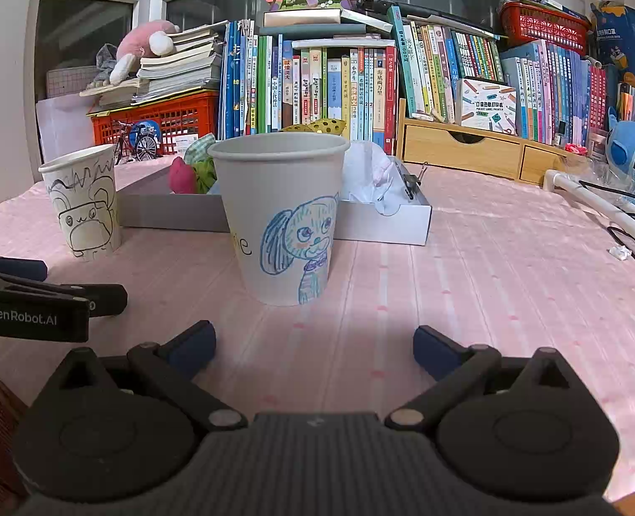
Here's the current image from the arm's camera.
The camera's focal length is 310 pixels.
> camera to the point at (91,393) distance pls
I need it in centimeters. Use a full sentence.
The camera sees the point at (91,393) at a depth of 5.4 centimeters.
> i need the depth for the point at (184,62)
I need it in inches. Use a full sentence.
The range from the camera to the point at (184,62) is 19.7 inches.
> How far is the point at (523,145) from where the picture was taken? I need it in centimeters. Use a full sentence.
The point at (523,145) sits 47.5 centimeters from the camera.
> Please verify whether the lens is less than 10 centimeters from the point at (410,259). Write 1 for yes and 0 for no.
0
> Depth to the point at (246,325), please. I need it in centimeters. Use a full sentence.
Looking through the camera, the point at (246,325) is about 16.3 centimeters away.
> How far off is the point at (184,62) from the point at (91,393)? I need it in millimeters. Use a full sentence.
The distance of the point at (91,393) from the point at (184,62) is about 657 millimeters.
